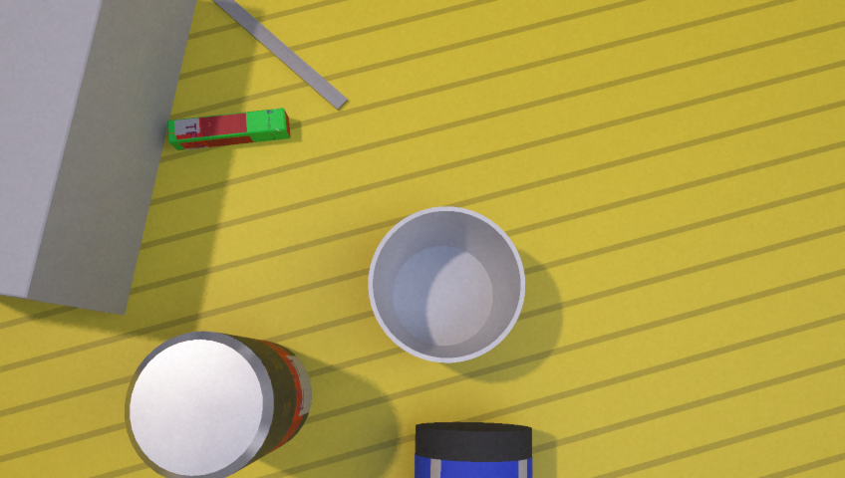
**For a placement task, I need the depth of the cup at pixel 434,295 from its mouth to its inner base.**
0.064m

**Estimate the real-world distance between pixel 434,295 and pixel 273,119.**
0.148m

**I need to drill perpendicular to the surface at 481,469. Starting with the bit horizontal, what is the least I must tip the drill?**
87°

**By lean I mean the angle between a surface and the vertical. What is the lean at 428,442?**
39°

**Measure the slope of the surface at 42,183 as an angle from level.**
0°

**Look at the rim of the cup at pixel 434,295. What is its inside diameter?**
0.078m

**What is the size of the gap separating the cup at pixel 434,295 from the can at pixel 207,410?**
0.053m

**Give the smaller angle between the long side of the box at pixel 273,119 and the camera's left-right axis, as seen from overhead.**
7°

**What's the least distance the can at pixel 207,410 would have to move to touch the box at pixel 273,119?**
0.126m

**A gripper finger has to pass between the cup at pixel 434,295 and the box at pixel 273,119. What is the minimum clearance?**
0.102m

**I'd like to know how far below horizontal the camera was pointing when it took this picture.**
80°

